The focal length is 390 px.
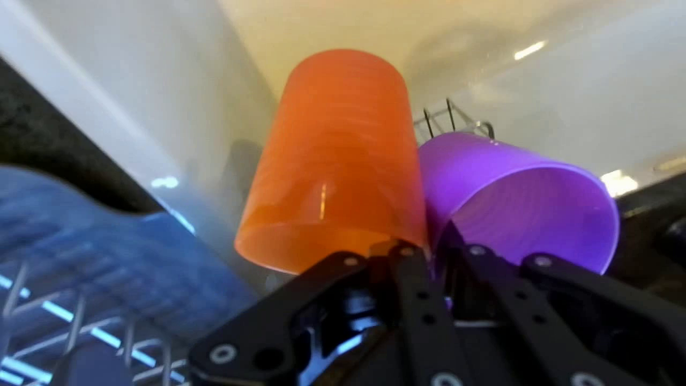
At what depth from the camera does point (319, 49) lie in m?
0.403

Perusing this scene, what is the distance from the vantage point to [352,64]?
0.188 m

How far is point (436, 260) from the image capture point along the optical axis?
0.486 ft

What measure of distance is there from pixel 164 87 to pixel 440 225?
0.795 ft

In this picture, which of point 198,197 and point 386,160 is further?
point 198,197

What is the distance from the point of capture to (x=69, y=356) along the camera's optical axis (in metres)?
0.165

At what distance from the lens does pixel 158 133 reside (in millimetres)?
263

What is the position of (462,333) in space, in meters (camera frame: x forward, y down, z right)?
(0.093, 0.033, 0.028)

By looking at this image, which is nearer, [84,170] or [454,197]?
[454,197]

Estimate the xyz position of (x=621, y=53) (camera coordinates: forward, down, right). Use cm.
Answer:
(36.9, -13.2, 26.0)

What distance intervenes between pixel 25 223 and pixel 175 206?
78 mm

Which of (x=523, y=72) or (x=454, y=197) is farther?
(x=523, y=72)

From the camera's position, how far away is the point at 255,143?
0.423 meters

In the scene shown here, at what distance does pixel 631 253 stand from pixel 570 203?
0.156 m

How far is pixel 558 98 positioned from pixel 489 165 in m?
0.266

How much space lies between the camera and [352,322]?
4.85 inches

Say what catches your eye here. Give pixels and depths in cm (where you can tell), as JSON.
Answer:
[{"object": "orange cup", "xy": [338, 150], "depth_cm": 15.5}, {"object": "purple cup", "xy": [461, 165], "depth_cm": 17.0}, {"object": "wire dish rack", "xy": [69, 327]}]

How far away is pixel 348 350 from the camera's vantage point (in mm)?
119
